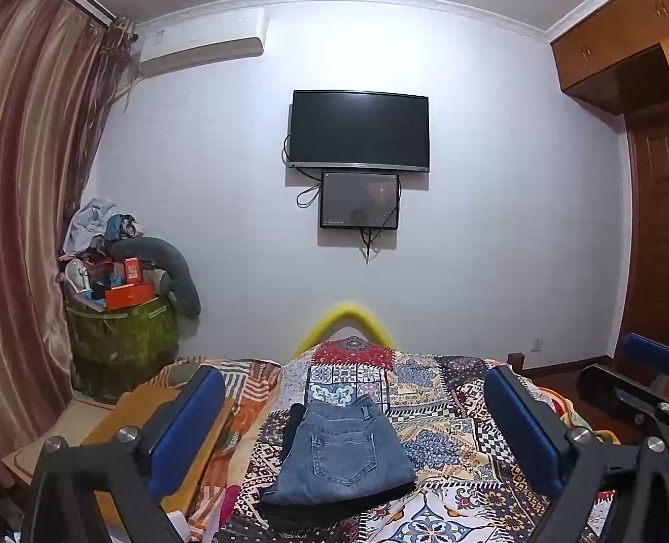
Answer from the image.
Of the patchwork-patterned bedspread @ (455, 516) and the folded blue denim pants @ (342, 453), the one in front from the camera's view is the patchwork-patterned bedspread.
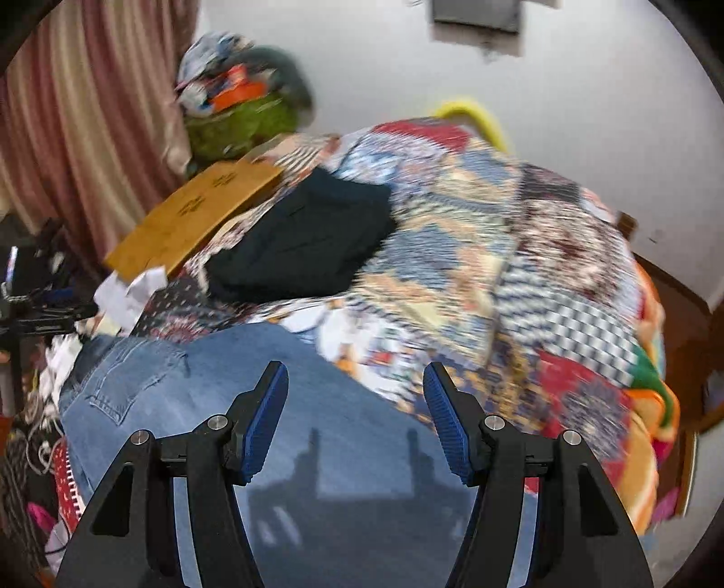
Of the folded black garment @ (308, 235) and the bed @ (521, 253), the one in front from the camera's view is the bed.
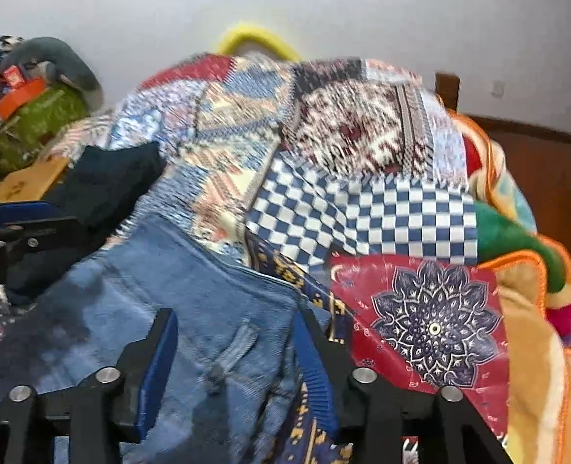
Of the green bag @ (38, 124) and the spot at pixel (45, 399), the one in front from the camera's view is the spot at pixel (45, 399).
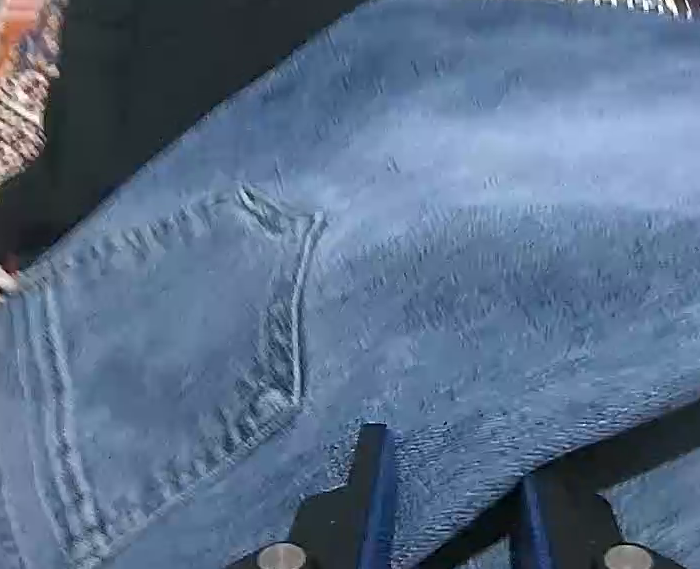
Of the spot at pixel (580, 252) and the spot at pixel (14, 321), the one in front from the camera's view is the spot at pixel (580, 252).
